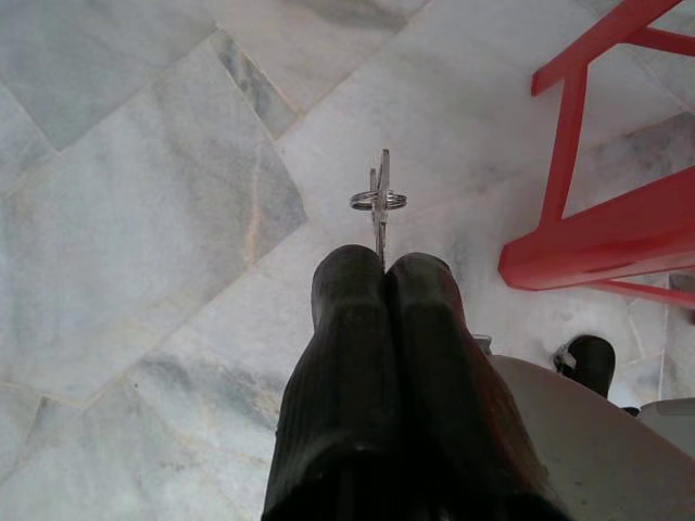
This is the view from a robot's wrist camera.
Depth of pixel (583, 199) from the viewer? About 62.7 centimeters
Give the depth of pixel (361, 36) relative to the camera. About 65.9 centimeters
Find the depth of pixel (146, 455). About 62.8 centimeters
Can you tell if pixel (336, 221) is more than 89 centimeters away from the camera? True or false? False
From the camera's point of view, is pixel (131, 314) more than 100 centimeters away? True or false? False
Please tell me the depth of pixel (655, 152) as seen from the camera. About 62.8 centimeters
